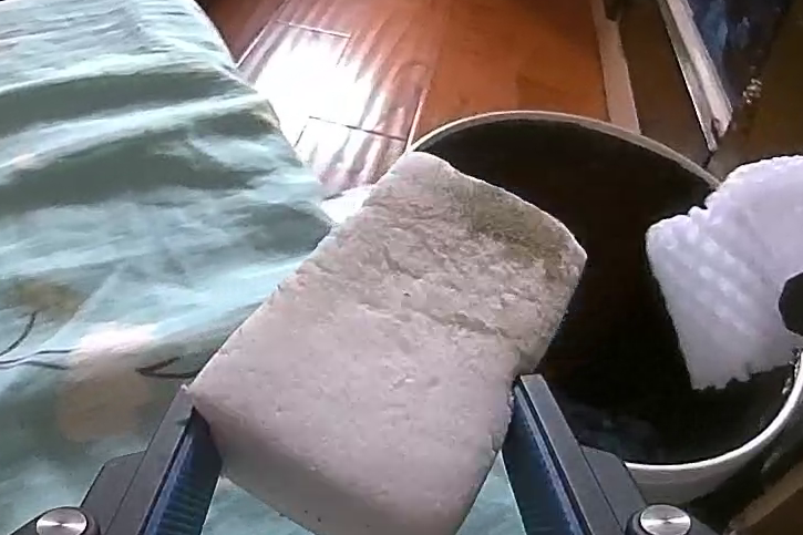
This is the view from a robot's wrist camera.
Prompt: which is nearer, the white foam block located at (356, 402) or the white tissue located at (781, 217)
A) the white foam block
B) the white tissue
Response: A)

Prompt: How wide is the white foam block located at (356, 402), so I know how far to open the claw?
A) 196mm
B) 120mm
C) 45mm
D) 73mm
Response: C)

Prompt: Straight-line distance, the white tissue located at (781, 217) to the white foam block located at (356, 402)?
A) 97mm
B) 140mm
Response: B)

